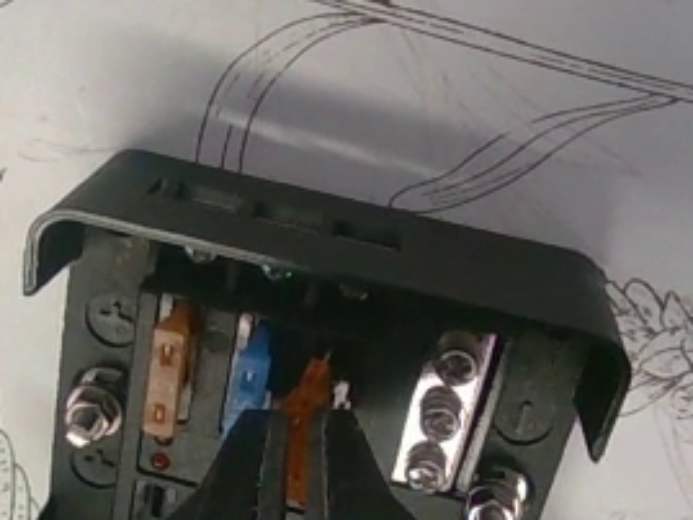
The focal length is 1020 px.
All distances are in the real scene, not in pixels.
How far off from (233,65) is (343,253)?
0.039 meters

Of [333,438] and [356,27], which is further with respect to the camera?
[356,27]

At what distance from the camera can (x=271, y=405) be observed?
157 mm

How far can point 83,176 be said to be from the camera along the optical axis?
0.175 metres

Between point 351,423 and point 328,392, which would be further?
point 328,392

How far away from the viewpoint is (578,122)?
16.2 cm

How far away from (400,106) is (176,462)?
69 millimetres

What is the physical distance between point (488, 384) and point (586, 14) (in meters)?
0.058

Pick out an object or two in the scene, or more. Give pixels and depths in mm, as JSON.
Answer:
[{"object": "small orange fuse", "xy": [305, 390], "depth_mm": 154}]

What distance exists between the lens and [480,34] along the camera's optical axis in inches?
6.26

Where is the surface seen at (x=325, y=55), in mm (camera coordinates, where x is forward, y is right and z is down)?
(163, -3, -32)

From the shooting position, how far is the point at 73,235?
15.7 cm

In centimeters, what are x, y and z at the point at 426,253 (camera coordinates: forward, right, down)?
(15.4, 1.2, -0.1)

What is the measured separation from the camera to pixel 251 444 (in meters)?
0.123

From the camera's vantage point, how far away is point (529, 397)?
162 mm

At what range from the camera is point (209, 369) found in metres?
0.159

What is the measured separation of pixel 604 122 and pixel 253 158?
0.186 feet

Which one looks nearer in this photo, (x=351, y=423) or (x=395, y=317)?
(x=351, y=423)
